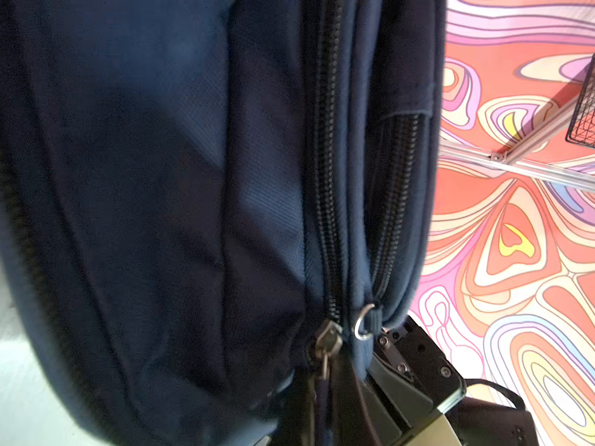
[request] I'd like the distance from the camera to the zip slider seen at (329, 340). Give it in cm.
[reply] About 8.4 cm from the camera.
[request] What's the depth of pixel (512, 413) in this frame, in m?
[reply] I'd estimate 0.192 m.
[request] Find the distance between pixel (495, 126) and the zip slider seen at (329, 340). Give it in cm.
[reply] The distance is about 84.4 cm.
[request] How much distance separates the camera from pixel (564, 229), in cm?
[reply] The camera is 69.3 cm from pixel (564, 229).
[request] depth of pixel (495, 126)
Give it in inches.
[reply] Pixel (495, 126) sits about 26.1 in away.
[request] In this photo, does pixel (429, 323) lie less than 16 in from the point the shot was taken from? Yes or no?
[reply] No
